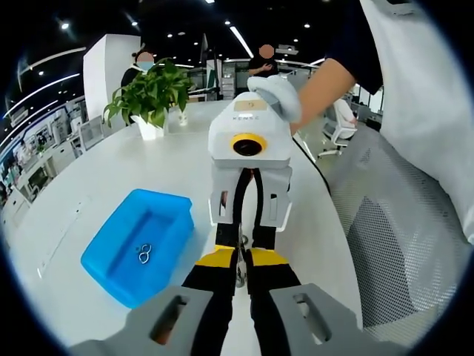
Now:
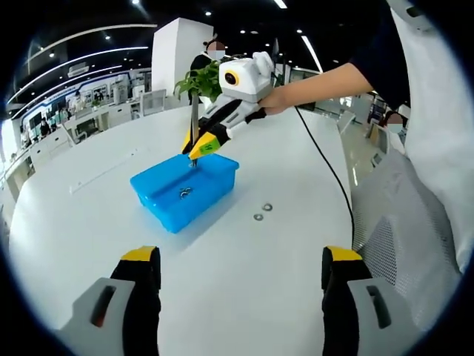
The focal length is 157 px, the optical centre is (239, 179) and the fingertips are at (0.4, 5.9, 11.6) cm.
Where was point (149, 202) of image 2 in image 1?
[108, 281]
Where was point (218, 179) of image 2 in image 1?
[174, 223]
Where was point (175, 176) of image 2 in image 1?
[126, 233]
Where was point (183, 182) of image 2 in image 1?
[136, 238]
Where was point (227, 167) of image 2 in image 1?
[179, 206]
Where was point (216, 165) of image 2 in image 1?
[165, 206]
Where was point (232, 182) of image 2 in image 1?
[190, 223]
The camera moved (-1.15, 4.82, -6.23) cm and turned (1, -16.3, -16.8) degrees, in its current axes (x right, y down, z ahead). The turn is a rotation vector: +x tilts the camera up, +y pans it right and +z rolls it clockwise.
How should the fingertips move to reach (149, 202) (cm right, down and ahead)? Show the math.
Match in image 1: (108, 281)
Lens distortion: too large to triangulate
Depth ≈ 18.8 cm
Right of the camera ≈ -12.4 cm
Down from the camera ≈ 3.1 cm
From the fingertips = (right, down, depth) - fingertips = (-12.4, 3.1, 18.8) - (0.4, 5.9, 11.6) = (-12.8, -2.8, 7.2) cm
Between the fingers? no
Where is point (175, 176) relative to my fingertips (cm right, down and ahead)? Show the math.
Match in image 1: (126, 233)
Lens distortion: too large to triangulate
Depth ≈ 30.8 cm
Right of the camera ≈ -13.4 cm
Down from the camera ≈ -0.5 cm
From the fingertips = (right, down, depth) - fingertips = (-13.4, -0.5, 30.8) - (0.4, 5.9, 11.6) = (-13.8, -6.4, 19.2) cm
Between the fingers? no
